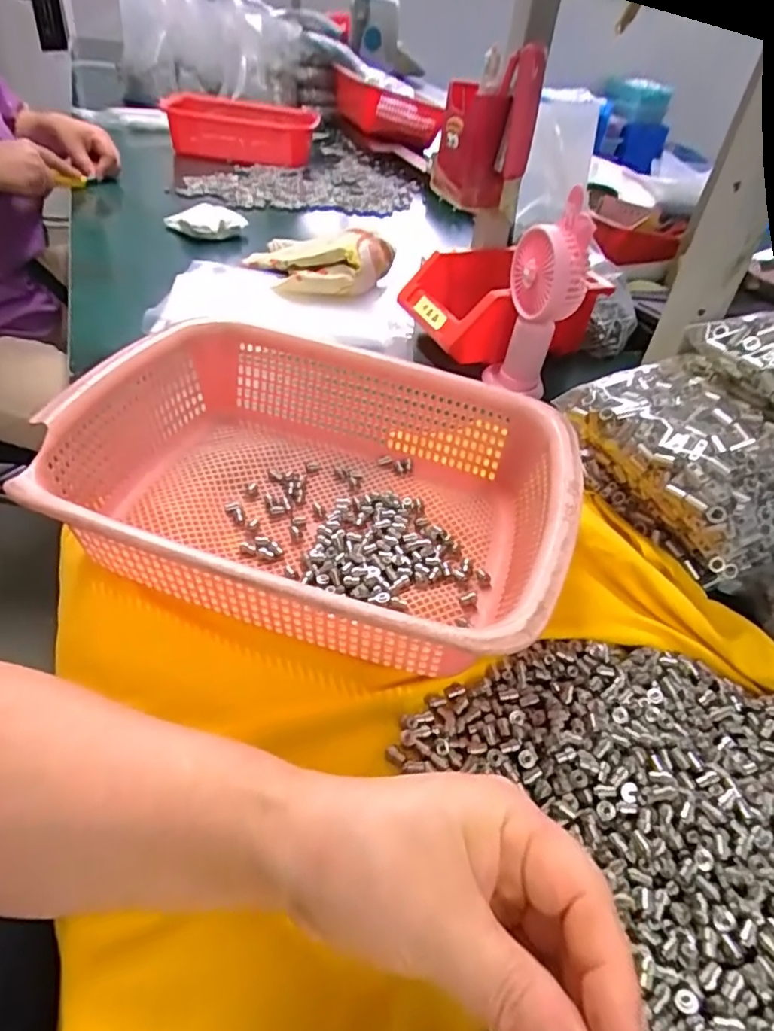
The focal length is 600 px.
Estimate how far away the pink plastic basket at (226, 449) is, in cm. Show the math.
Edge pixels: (47, 405), (569, 569)
True size ~ 33.8 cm
Size in the image = sqrt((569 - 47)**2 + (569 - 405)**2) = 547 px
Distance = focal length * true size / size in the image = 600 * 33.8 / 547 = 37.1 cm
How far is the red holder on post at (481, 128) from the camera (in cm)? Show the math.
Edge pixels: (524, 46), (489, 210)
True size ~ 16.7 cm
Size in the image = sqrt((524 - 489)**2 + (210 - 46)**2) = 168 px
Distance = focal length * true size / size in the image = 600 * 16.7 / 168 = 59.6 cm
